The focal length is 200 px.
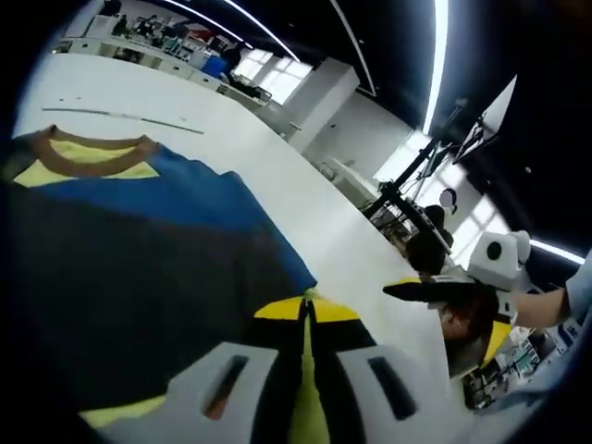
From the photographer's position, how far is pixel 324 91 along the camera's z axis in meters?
3.44

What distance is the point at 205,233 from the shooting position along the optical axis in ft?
0.41

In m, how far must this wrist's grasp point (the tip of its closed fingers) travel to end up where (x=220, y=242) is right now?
0.07

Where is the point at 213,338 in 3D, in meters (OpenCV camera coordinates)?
(-0.045, 0.060, 0.075)

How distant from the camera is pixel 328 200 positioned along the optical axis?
1.385ft

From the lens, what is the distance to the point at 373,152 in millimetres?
4254

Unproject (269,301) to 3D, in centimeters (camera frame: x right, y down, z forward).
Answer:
(-2.2, 5.4, 11.7)

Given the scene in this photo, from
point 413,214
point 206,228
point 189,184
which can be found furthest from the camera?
point 413,214

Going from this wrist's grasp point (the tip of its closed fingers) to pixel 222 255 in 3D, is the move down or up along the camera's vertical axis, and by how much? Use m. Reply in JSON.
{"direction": "up", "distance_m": 0.025}

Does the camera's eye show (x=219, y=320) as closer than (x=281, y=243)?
Yes

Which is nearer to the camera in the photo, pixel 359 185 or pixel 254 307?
pixel 254 307

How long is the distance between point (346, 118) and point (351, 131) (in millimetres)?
394

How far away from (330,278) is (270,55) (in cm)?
695.7

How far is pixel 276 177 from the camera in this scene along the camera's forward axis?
1.039 feet

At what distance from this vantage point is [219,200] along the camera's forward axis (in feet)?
0.52

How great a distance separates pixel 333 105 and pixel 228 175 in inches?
175.46

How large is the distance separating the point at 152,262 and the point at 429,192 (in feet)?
15.95

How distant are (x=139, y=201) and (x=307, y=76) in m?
5.60

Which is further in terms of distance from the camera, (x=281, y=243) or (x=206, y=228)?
(x=281, y=243)

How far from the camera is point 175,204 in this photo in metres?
0.12

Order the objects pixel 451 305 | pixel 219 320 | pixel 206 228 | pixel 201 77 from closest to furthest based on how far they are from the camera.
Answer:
pixel 219 320 → pixel 206 228 → pixel 451 305 → pixel 201 77

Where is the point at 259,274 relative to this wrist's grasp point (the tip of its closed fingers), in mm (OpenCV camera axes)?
(-28, -11, 4)

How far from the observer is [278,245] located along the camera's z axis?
0.519 feet

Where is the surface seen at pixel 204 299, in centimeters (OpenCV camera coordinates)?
(-5.4, 4.5, 8.9)

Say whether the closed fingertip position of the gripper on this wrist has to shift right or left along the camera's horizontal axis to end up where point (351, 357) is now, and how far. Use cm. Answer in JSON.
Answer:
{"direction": "right", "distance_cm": 2.0}

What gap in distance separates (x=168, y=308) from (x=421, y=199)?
477.8 cm

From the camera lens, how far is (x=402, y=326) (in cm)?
20.7
